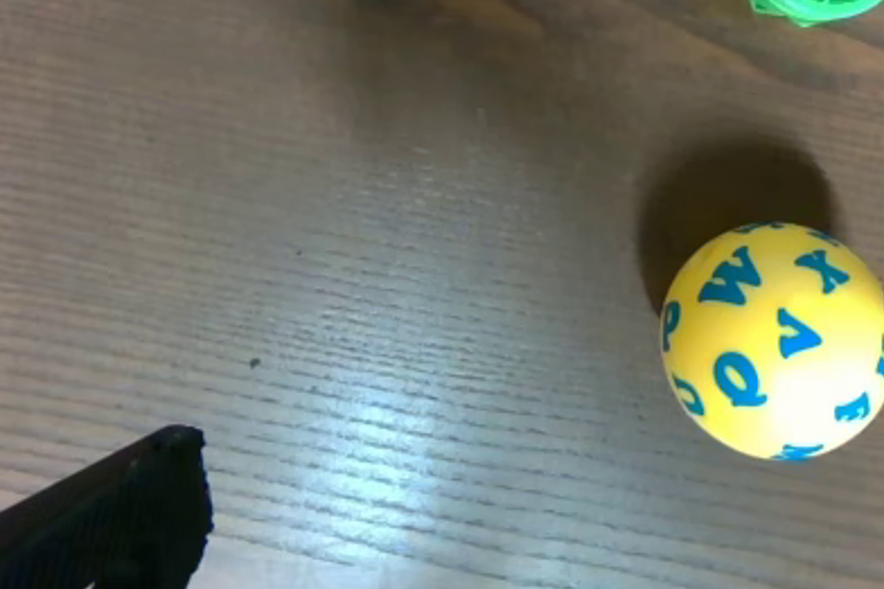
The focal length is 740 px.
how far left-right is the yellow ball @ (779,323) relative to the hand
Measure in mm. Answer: 58 mm right
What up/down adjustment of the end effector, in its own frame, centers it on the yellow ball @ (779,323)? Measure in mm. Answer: 33 mm down
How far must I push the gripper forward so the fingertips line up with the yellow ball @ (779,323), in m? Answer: 0.080 m
